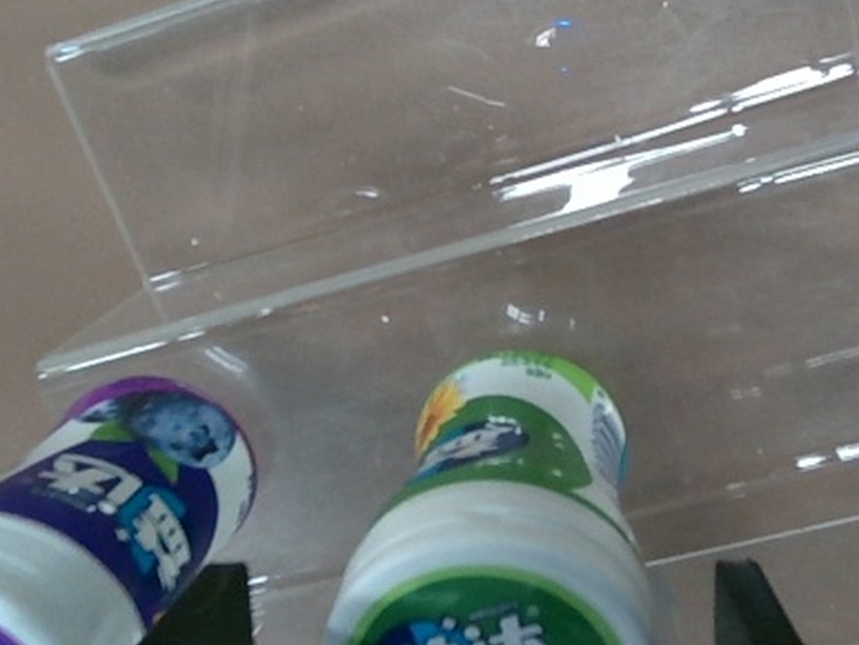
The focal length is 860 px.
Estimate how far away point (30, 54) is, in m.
0.282
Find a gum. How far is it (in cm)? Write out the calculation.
Location: (479, 588)
Edge pixels: (341, 582), (648, 582)
Size in the image = 648 - 341 = 307 px
Physical size ~ 5.0 cm
Distance = focal length * physical size / size in the image = 860 * 5.0 / 307 = 14.0 cm
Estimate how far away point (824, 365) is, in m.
0.292
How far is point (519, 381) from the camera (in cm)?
19.6
